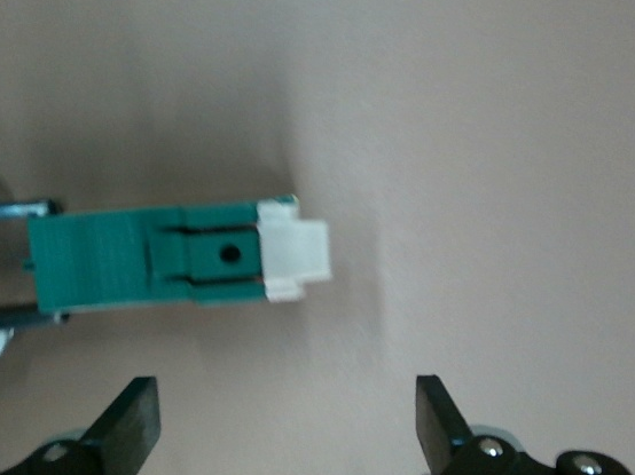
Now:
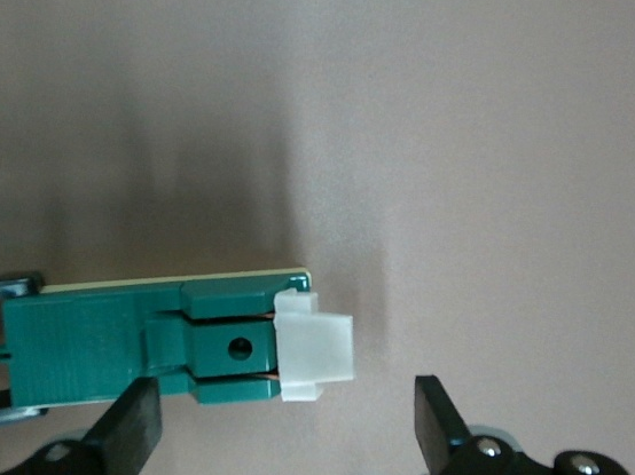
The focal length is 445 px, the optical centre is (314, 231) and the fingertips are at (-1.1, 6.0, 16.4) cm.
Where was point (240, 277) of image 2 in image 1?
[232, 202]
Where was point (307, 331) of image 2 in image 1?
[288, 235]
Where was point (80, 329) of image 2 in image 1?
[94, 243]
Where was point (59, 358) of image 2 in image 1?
[76, 268]
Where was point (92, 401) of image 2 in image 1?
[105, 304]
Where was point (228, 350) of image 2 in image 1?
[220, 256]
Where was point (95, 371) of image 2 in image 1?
[107, 279]
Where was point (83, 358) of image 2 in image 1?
[96, 269]
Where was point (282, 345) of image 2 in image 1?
[266, 248]
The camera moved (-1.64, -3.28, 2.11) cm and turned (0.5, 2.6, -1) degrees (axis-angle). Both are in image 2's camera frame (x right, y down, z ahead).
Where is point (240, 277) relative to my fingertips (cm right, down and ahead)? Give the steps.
In image 1: (232, 202)
Lens distortion: small
Without the rotation = (232, 202) rotated by (-0.5, -2.6, 1) degrees = (211, 204)
Parallax in y = 204 − 277 = -73 px
Pixels from centre = 204 − 231 = -27 px
Depth = (focal length × move down − pixels from centre × move ahead) / parallax = (445 × (-3.28) − (-27) × 2.11) / (-73) = (-1459.6 − (-56.97)) / (-73) = -1402.63 / (-73) = 19.2 cm
Right of the camera = (x − centre x) × depth / focal length = (240 − 314) × 19.2 / 445 = -3.2 cm
Down from the camera = (y − centre y) × depth / focal length = (277 − 231) × 19.2 / 445 = 2.0 cm
From the fingertips = (right, down, depth) − fingertips = (-3.2, 2.0, 19.2) − (-1.1, 6.0, 16.4) = (-2.1, -4.0, 2.8) cm
Between the fingers? no
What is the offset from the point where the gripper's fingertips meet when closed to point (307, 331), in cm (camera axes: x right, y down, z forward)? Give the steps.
In image 1: (288, 235)
Lens distortion: small
Without the rotation = (288, 235) rotated by (-0.5, -2.6, 1) degrees = (268, 238)
Parallax in y = 238 − 331 = -93 px
Pixels from centre = 238 − 231 = 7 px
Depth = (focal length × move down − pixels from centre × move ahead) / parallax = (445 × (-3.28) − 7 × 2.11) / (-93) = (-1459.6 − 14.77) / (-93) = -1474.37 / (-93) = 15.9 cm
Right of the camera = (x − centre x) × depth / focal length = (307 − 314) × 15.9 / 445 = -0.3 cm
Down from the camera = (y − centre y) × depth / focal length = (331 − 231) × 15.9 / 445 = 3.6 cm
From the fingertips = (right, down, depth) − fingertips = (-0.3, 3.6, 15.9) − (-1.1, 6.0, 16.4) = (0.8, -2.4, -0.5) cm
Between the fingers? no
